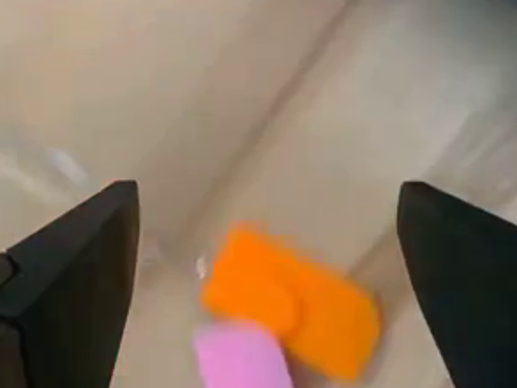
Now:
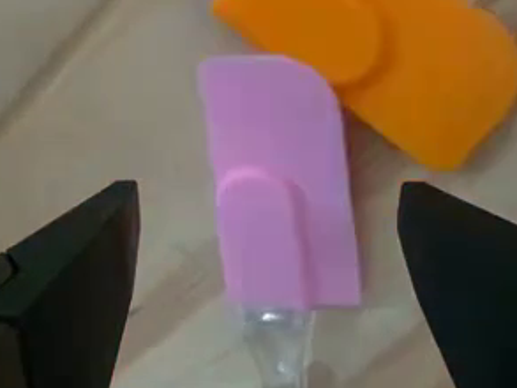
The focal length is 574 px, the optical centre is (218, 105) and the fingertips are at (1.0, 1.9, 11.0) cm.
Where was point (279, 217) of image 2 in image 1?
out of view
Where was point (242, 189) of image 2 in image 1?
out of view
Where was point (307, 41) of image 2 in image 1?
[258, 313]
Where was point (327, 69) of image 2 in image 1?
[272, 324]
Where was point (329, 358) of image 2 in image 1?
out of view
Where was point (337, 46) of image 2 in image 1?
[276, 313]
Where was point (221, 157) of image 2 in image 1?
out of view
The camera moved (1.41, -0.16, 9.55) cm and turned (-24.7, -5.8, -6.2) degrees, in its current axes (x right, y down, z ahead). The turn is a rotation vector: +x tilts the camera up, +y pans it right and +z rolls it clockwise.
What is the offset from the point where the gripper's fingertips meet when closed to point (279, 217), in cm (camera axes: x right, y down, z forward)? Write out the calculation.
Match in image 1: out of view, so can't triangulate
Depth ≈ 13.2 cm
Right of the camera = (x - centre x) · depth / focal length = (279 - 218) · 13.2 / 574 = 1.4 cm
Down from the camera = (y - centre y) · depth / focal length = (217 - 105) · 13.2 / 574 = 2.6 cm
Offset = (right, down, depth) - fingertips = (1.4, 2.6, 13.2) - (1.0, 1.9, 11.0) = (0.4, 0.7, 2.2) cm
Is that point where the fingertips would close? no
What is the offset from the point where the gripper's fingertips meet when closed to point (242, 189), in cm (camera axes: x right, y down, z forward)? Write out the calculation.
Match in image 1: out of view, so can't triangulate
Depth ≈ 13.1 cm
Right of the camera = (x - centre x) · depth / focal length = (242 - 218) · 13.1 / 574 = 0.5 cm
Down from the camera = (y - centre y) · depth / focal length = (189 - 105) · 13.1 / 574 = 1.9 cm
Offset = (right, down, depth) - fingertips = (0.5, 1.9, 13.1) - (1.0, 1.9, 11.0) = (-0.5, 0.0, 2.1) cm
Is that point where the fingertips would close? no
